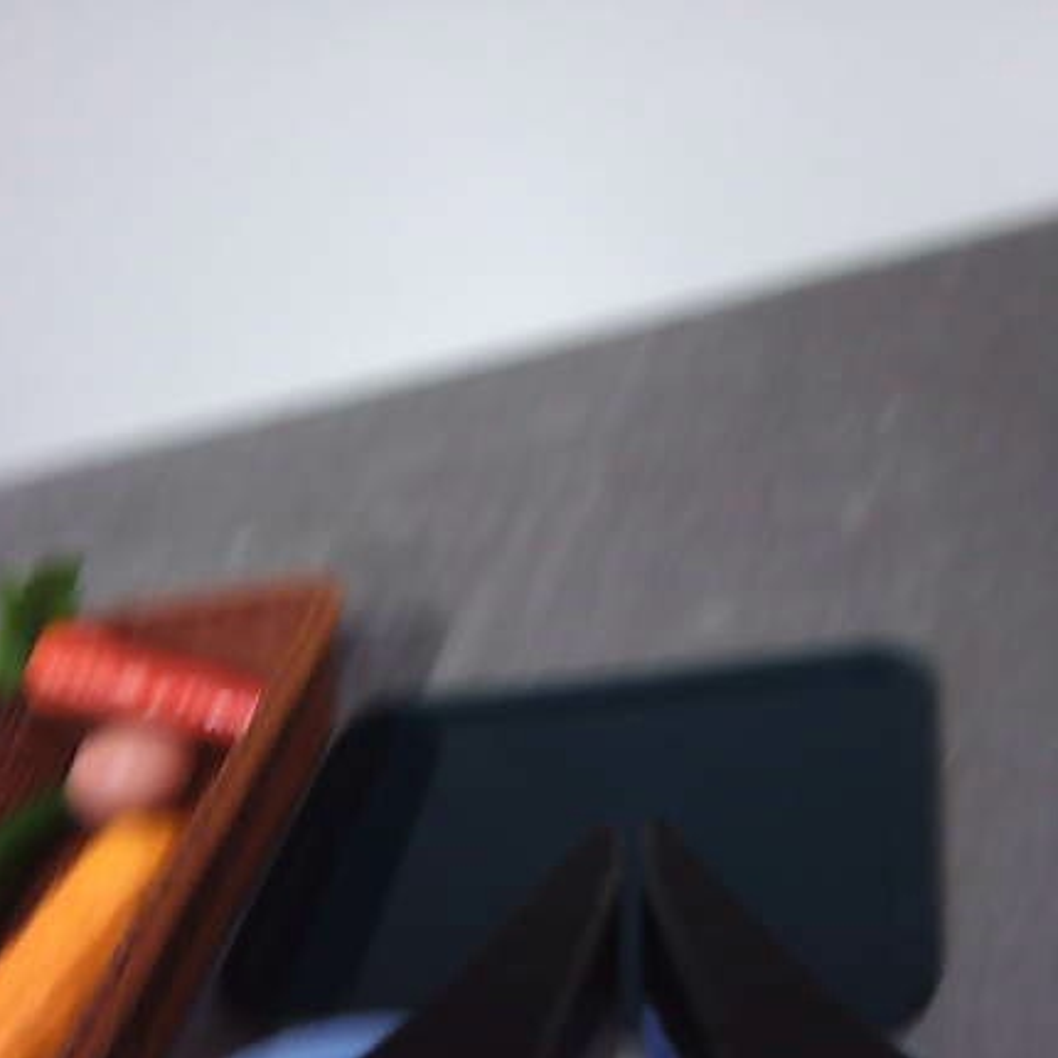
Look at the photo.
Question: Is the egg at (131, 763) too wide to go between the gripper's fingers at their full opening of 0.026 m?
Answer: yes

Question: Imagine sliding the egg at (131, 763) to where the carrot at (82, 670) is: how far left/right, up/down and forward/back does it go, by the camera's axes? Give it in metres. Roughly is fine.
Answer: 0.04 m to the left, 0.04 m up, 0.04 m forward

